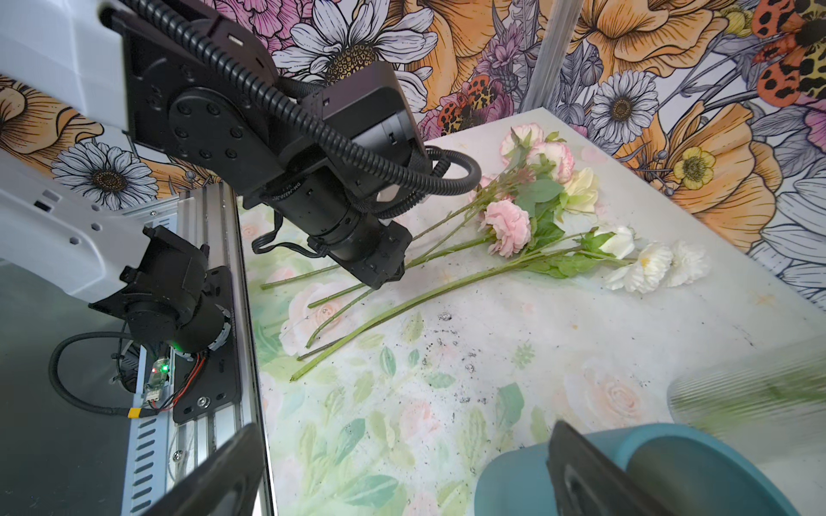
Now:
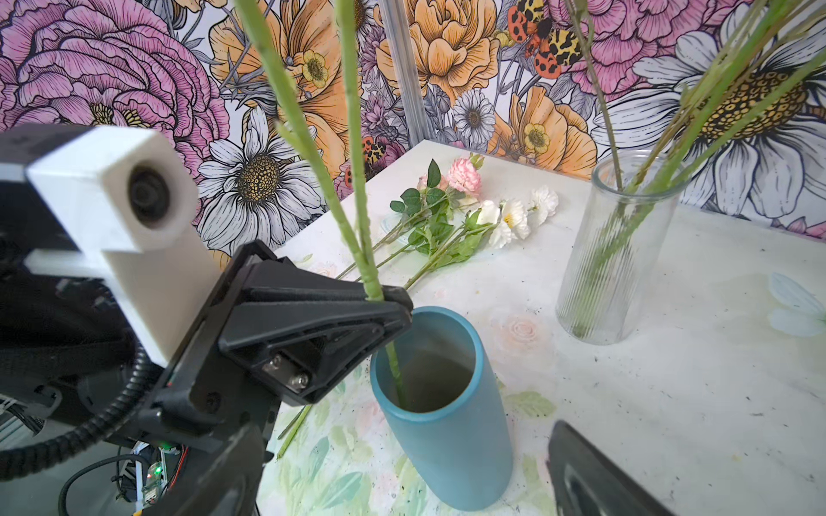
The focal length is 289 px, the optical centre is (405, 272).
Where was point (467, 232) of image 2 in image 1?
[580, 251]
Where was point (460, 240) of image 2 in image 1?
[566, 254]
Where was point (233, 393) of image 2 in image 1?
moved
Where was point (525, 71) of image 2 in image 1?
[739, 80]
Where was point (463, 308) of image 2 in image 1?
[553, 339]
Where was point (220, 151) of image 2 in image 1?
[323, 17]
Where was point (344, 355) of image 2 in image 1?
moved
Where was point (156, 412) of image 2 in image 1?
moved
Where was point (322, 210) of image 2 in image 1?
hidden
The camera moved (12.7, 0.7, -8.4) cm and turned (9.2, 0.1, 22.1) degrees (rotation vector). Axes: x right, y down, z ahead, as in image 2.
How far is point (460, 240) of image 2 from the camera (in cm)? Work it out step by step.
Match in image 1: (566, 254)
Lens distortion: small
Corrected for the turn = (566, 254) rotated by (-9.2, -0.1, -22.1) degrees = (554, 241)
Shift in x = 554 - 460 = 94 px
Pixels from centre = 554 - 405 = 149 px
Depth = (focal length × move right - pixels from centre × move ahead) / shift = (289 × 12.7 - 149 × (-8.4)) / 94 = (3670.3 - (-1251.6)) / 94 = 4921.9 / 94 = 52.4 cm
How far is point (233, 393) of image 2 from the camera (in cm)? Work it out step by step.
Match in image 1: it moved, so can't triangulate
Depth by eye ≈ 12.4 cm
